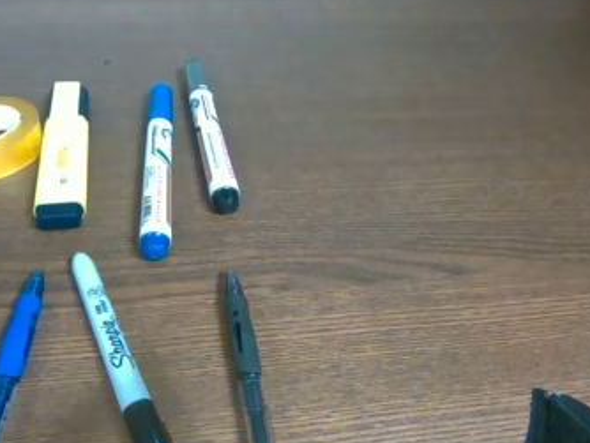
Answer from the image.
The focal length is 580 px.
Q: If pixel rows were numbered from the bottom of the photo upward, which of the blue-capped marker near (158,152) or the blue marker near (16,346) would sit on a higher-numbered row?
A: The blue-capped marker.
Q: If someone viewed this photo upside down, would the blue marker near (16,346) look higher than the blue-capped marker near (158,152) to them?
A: Yes.
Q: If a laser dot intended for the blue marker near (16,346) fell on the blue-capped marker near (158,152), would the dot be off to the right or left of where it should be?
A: Right.
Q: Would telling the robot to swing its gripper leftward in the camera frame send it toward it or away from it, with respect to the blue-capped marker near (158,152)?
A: Toward it.
